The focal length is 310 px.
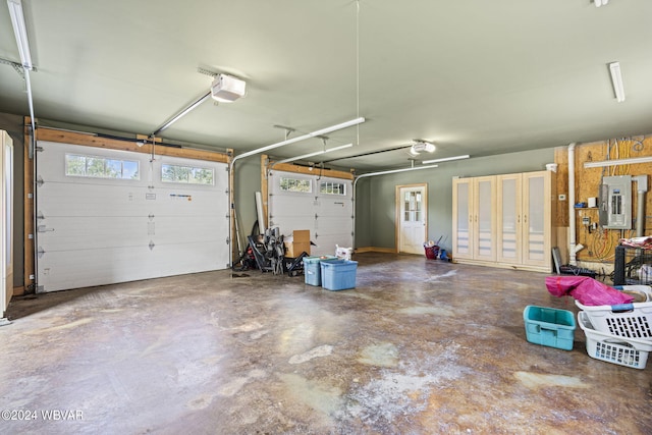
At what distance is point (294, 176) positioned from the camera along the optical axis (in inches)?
332

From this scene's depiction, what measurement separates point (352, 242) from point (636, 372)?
785cm

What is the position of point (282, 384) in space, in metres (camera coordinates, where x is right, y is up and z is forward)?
(-0.31, -1.20, 2.22)

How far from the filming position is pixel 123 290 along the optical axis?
200 inches

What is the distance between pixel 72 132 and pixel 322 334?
5.35m

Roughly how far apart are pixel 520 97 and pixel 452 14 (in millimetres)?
2283

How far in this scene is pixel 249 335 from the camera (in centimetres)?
313

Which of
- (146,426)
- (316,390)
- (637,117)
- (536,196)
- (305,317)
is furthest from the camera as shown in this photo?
(536,196)

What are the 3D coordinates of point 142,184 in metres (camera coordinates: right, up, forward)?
(-3.51, 0.62, 5.89)

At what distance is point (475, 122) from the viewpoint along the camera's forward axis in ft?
16.9

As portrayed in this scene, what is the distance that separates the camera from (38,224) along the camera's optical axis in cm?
488

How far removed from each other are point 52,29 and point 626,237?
917 cm

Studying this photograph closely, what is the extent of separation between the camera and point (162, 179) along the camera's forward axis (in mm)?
6152

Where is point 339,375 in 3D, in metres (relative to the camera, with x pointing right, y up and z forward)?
(0.10, -1.19, 2.34)

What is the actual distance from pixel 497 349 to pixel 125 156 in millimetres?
6458

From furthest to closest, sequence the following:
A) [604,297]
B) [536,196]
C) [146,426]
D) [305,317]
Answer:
1. [536,196]
2. [305,317]
3. [604,297]
4. [146,426]

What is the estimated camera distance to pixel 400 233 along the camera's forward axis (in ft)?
33.1

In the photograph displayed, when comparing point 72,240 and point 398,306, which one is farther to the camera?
point 72,240

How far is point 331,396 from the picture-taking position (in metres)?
2.06

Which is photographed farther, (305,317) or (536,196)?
(536,196)

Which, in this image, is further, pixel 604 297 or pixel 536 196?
pixel 536 196

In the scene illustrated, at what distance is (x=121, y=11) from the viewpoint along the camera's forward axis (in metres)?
2.38

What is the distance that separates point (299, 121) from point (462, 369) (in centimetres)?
421
